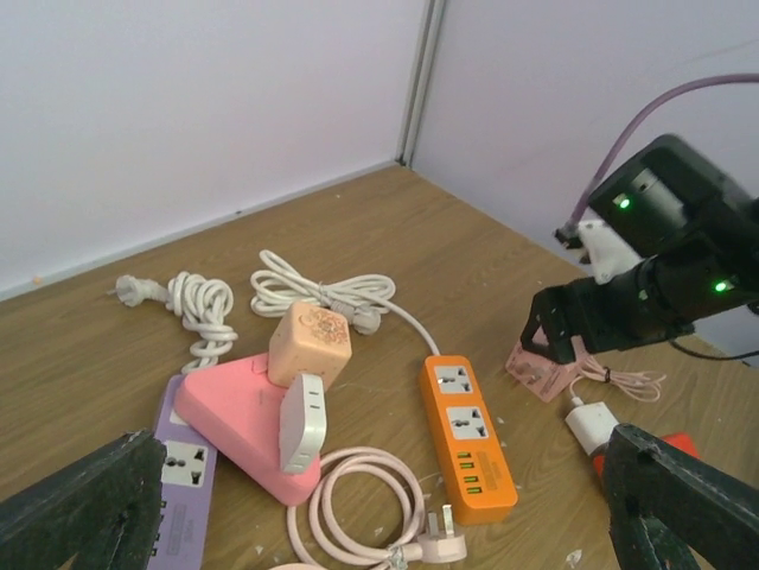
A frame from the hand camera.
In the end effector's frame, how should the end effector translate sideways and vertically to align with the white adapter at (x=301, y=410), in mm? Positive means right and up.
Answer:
-56, -151
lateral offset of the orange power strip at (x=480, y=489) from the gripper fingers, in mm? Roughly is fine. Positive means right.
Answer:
+84
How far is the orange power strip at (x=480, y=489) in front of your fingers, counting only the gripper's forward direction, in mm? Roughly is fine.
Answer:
201
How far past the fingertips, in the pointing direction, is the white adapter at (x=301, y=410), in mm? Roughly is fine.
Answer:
194
